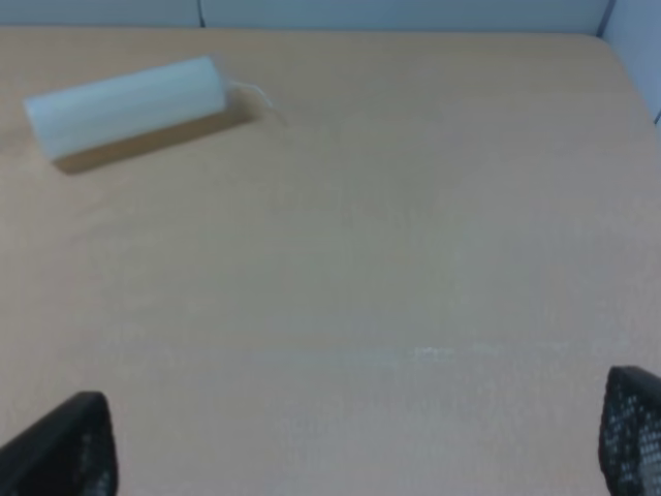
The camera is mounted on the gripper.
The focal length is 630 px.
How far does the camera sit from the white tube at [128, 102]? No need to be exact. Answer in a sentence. It's about 48 centimetres away.
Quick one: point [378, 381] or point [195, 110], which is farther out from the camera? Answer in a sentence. Point [195, 110], it's more distant.
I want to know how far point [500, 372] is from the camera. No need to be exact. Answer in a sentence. It's roughly 40 centimetres from the lens.
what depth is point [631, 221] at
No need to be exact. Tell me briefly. Roughly 49 centimetres from the viewpoint.
